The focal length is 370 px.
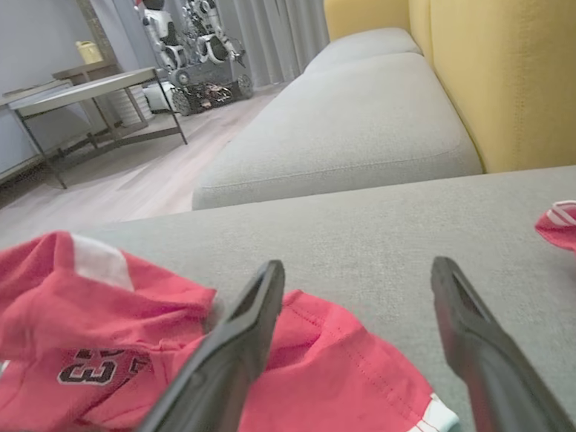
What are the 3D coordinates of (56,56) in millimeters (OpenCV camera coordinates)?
(-1816, -1259, 3273)

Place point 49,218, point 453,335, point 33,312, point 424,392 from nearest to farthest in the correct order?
point 453,335 < point 424,392 < point 33,312 < point 49,218

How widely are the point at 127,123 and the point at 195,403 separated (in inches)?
145.42

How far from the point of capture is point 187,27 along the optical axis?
3766 mm

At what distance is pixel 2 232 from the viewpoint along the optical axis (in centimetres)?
195.2

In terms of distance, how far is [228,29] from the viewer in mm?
3826

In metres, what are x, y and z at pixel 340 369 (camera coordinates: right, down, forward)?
(0.030, 0.090, 0.207)

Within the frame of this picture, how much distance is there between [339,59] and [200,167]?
2.927 feet

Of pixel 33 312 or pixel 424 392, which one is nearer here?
pixel 424 392

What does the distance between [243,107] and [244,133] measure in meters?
2.416

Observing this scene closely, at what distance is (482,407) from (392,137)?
2.120 feet

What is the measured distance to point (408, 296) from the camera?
0.859ft

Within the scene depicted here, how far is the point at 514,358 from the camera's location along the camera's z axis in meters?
0.065

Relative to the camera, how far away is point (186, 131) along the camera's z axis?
2.883 m

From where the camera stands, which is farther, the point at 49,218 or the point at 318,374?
the point at 49,218

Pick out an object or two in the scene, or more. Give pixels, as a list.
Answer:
- garment (189,346)

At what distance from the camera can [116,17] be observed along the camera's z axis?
12.893ft

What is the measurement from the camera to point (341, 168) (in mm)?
652
